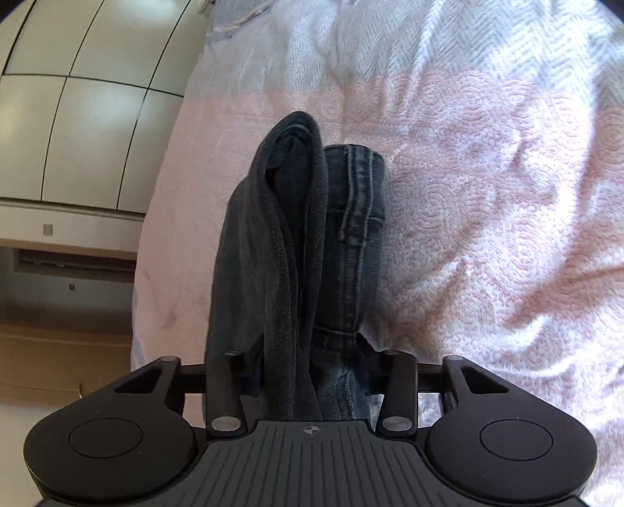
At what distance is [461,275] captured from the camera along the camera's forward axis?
5.17 inches

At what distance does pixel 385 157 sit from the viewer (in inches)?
6.90

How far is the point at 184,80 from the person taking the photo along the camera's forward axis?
1.908 metres

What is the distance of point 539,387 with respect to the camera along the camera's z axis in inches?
3.67

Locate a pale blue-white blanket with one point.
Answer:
(390, 39)

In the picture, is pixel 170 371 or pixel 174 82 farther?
pixel 174 82

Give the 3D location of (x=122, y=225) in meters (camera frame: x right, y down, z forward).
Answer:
(-1.654, -0.388, 2.060)

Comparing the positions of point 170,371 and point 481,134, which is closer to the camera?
point 170,371

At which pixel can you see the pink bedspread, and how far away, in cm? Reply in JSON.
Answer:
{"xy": [487, 203], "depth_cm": 12.3}

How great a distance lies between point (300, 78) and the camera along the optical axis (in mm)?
278

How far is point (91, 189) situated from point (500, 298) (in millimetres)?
2617

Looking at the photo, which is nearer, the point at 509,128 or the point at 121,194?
the point at 509,128

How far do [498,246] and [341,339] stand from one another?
3.41 inches

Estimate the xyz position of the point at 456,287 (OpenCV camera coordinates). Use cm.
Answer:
(6.9, 0.8, 13.3)

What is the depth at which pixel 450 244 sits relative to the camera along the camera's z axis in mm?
138

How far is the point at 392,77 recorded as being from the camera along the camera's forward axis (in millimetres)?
173

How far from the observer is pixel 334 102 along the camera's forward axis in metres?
0.226

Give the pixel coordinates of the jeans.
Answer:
(296, 242)

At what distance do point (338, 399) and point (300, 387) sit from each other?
0.025 metres

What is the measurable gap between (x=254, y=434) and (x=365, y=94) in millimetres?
228
